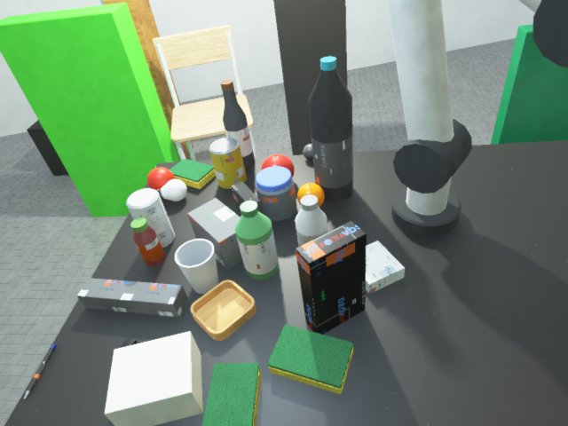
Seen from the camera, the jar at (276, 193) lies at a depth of 0.841 m.
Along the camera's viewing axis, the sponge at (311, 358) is 0.605 m out.
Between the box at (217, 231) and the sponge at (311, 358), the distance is 0.304 m.
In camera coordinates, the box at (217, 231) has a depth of 0.776 m.
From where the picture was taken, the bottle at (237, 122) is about 0.986 m away.
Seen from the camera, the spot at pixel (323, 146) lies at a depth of 0.835 m.
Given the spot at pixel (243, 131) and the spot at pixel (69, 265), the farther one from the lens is the spot at pixel (69, 265).
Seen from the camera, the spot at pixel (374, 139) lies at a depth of 2.704 m.
